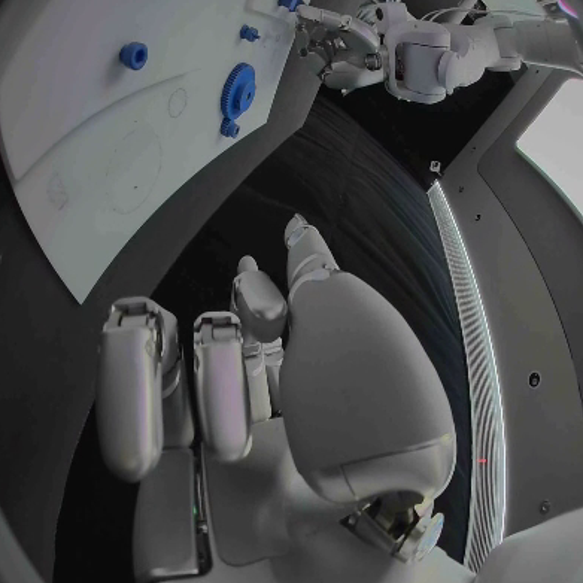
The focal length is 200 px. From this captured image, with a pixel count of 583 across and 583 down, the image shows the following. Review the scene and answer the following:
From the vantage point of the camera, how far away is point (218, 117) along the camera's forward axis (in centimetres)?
19.6

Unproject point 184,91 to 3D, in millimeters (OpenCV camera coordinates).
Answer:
(-100, -146, 135)

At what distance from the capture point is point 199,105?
0.524 ft

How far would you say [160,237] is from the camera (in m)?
0.236

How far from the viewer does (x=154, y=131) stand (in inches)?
5.17

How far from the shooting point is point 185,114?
15.1cm

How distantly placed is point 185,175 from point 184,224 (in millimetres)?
91

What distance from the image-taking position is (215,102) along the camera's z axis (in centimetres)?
17.6

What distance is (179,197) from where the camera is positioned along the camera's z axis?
237mm

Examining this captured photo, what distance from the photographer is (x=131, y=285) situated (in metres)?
0.213

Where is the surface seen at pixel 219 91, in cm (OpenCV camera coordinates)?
(-8.0, -17.4, 17.1)

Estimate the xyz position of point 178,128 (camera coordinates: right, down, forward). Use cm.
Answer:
(-11.1, -12.6, 15.4)

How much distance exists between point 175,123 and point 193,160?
5.5 centimetres

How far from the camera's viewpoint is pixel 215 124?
7.86 inches
